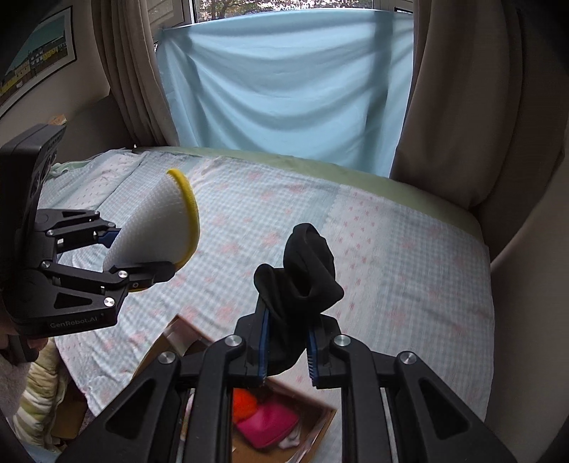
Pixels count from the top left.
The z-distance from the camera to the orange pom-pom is 27.7 centimetres.
